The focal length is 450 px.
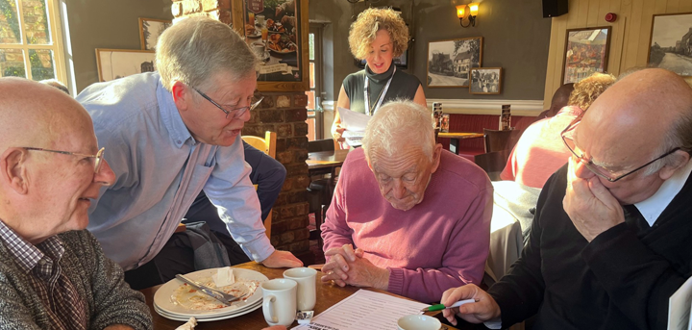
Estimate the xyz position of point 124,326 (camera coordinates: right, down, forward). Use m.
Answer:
(-0.51, 0.37, 1.03)

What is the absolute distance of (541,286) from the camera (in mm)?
1442

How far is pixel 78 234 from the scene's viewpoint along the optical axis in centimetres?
110

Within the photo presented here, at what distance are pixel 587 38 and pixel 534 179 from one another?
5.66 m

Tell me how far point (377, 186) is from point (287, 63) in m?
1.73

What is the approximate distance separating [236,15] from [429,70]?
6171mm

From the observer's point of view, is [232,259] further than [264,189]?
No

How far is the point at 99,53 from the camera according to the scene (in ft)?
15.8

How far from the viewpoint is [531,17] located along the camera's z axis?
7188mm

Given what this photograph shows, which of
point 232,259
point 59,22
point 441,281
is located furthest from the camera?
point 59,22

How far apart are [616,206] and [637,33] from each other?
6631 millimetres

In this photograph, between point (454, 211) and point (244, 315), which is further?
point (454, 211)

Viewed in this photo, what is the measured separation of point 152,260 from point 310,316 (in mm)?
782

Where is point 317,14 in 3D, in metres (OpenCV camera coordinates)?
(-0.48, -2.54, 7.55)

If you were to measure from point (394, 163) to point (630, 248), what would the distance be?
2.23ft

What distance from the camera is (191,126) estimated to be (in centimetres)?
144

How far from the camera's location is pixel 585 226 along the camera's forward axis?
1.12m

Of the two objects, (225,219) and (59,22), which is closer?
(225,219)

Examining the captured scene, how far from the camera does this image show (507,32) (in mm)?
7410

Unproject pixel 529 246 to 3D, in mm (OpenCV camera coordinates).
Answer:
(608, 271, 1479)

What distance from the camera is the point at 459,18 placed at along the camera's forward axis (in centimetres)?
789

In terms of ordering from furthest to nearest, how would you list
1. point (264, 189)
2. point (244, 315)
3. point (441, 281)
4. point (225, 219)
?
point (264, 189) > point (225, 219) > point (441, 281) > point (244, 315)

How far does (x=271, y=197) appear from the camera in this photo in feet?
9.41
